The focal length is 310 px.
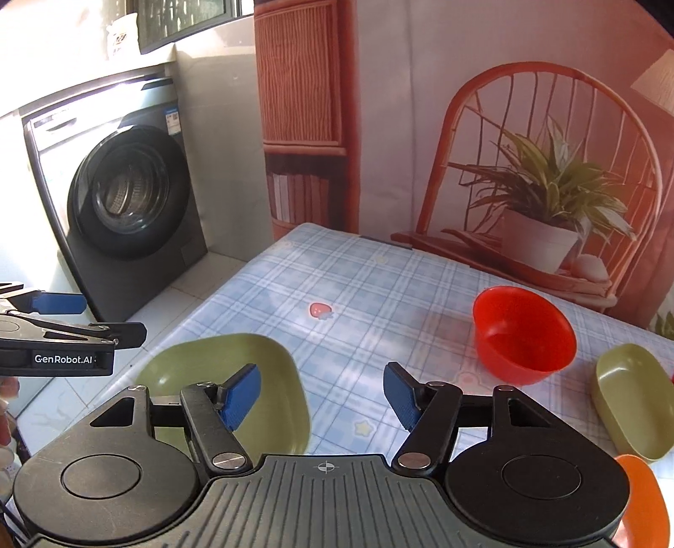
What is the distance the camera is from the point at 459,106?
37.1 cm

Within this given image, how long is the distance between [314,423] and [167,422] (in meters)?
0.187

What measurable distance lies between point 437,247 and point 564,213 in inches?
9.52

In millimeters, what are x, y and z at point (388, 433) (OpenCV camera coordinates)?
(53, 114, 236)

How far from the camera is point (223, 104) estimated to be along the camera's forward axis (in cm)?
94.4

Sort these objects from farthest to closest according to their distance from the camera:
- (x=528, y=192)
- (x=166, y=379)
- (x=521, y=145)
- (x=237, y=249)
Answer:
(x=237, y=249) → (x=528, y=192) → (x=521, y=145) → (x=166, y=379)

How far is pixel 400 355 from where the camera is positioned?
0.984 ft

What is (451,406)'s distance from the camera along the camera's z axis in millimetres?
77

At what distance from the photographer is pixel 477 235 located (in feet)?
1.593

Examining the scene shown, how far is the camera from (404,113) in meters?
0.418

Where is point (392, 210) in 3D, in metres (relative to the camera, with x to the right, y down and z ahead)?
(0.121, -0.146, 0.534)

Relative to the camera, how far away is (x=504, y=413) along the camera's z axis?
69 mm

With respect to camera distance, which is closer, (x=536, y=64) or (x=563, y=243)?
(x=536, y=64)

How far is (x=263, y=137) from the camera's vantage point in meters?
0.562

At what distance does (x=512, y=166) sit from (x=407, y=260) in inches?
8.88

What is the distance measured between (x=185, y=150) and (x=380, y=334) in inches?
47.90

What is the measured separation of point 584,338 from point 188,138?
1379 mm

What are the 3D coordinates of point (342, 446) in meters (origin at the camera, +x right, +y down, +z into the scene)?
(0.015, 0.121, 0.229)

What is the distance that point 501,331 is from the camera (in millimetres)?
306

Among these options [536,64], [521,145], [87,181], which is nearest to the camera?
[536,64]

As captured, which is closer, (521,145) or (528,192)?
(521,145)

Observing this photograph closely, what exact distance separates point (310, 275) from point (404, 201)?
23.4 centimetres

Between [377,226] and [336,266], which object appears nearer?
[336,266]
